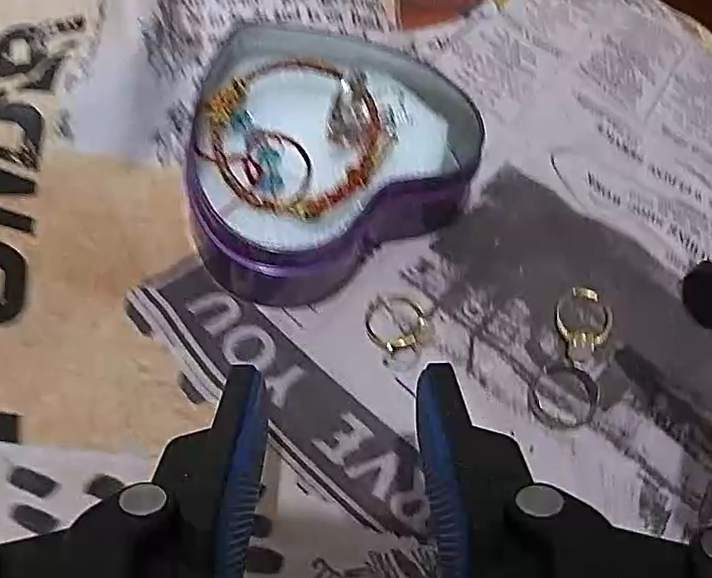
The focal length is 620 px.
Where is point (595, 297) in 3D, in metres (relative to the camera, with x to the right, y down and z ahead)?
(0.082, 0.004, 0.201)

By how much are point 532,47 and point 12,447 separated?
0.872ft

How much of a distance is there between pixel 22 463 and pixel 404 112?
0.162 meters

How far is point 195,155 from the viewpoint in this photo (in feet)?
0.620

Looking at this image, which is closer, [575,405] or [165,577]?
[165,577]

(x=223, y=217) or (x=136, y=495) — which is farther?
(x=223, y=217)

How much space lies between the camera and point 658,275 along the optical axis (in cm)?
20.6

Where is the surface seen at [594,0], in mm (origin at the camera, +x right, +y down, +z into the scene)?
(136, -159, 302)

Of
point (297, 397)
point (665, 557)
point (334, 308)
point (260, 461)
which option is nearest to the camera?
point (665, 557)

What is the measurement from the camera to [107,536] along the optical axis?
2.83 inches

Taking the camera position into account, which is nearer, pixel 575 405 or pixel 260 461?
pixel 260 461

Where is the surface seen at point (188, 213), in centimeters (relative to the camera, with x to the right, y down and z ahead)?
(-5.8, -2.5, 20.7)

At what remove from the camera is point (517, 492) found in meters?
0.081

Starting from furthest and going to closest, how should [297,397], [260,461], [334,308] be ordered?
[334,308] > [297,397] > [260,461]

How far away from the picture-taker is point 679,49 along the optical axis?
0.285 metres

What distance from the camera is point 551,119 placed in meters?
0.246

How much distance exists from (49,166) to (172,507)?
0.495ft

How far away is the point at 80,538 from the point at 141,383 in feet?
0.305

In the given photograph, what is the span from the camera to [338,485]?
160mm

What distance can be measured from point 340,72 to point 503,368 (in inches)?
4.45

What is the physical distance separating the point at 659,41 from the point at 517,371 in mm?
218

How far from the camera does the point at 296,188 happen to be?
0.623 feet

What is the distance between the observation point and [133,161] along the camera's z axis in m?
0.206
